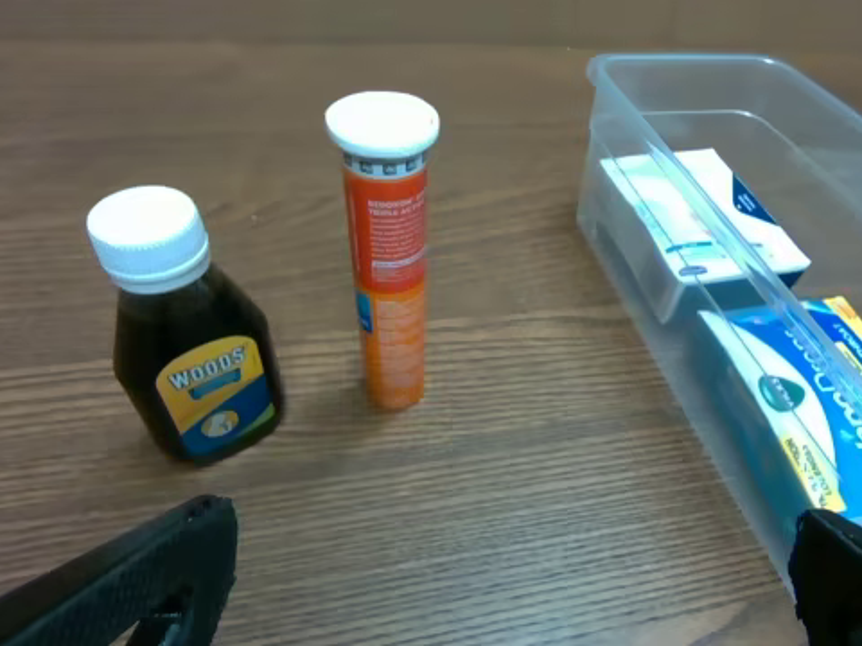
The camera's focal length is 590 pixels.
1. If this picture were projected onto a translucent screen, which side would the bottle near (196, 366) be on for someone watching from behind it: right or left?
right
2. Would turning the camera left swing it away from or toward the bottle near (196, 366)?
toward
